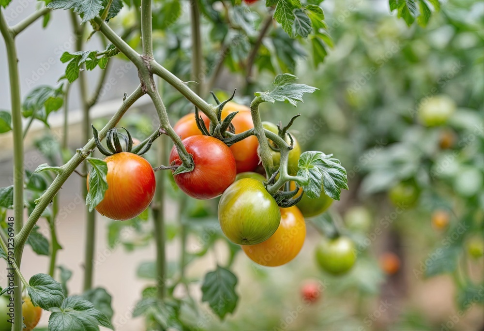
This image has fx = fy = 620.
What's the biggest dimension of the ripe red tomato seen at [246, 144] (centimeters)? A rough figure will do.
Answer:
Roughly 6 centimeters at its longest.
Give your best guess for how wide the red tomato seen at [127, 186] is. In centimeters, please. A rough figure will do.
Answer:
It's about 5 centimeters across.
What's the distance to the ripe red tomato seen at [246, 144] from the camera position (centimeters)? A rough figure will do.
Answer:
I'd say 49 centimeters.
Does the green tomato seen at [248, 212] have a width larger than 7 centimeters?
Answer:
no
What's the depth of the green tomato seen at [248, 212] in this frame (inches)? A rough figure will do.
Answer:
It's roughly 17 inches from the lens.
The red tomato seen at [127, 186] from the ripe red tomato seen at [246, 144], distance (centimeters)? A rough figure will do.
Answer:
Best guess: 11 centimeters.
